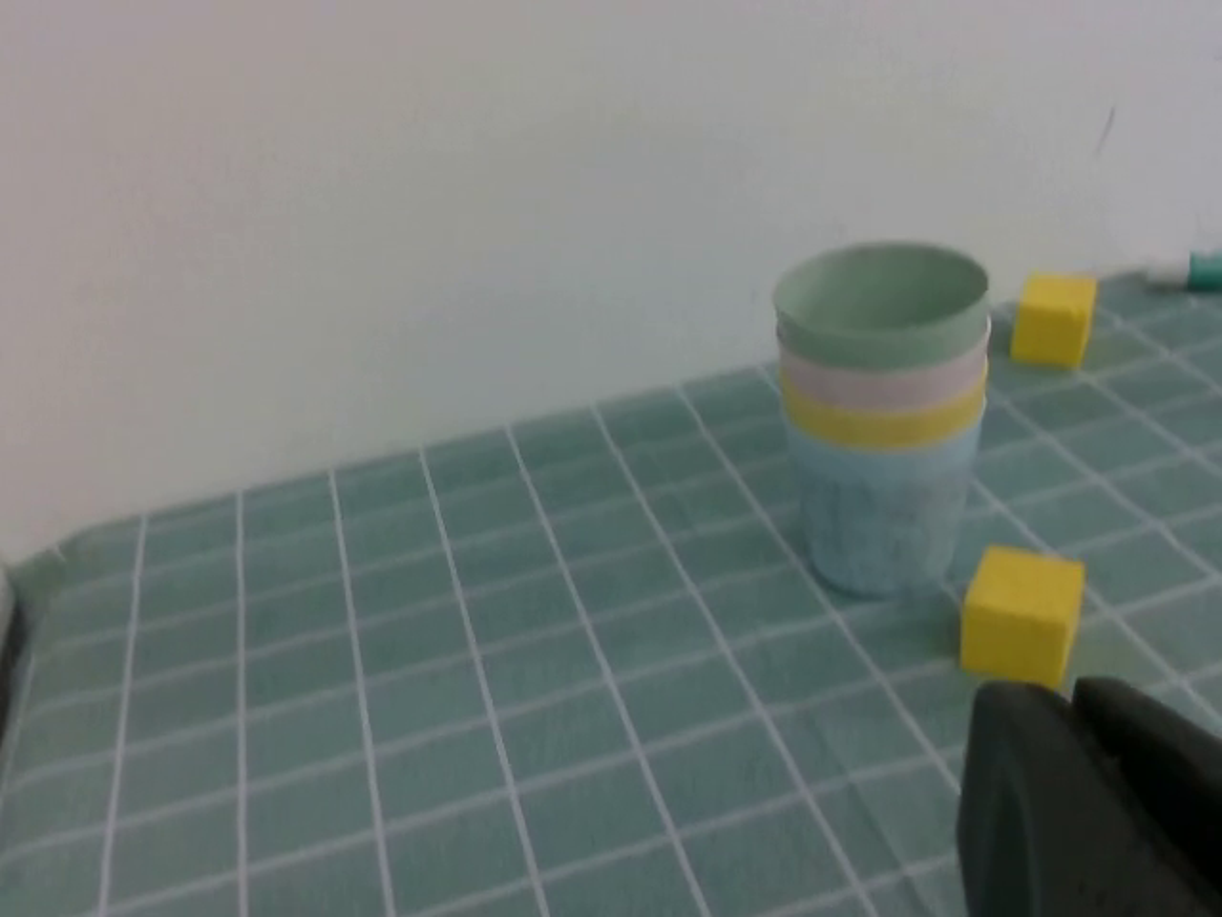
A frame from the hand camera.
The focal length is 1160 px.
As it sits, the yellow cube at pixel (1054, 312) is 0.036 m tall.
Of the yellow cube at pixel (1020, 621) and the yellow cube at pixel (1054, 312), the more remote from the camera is the yellow cube at pixel (1054, 312).
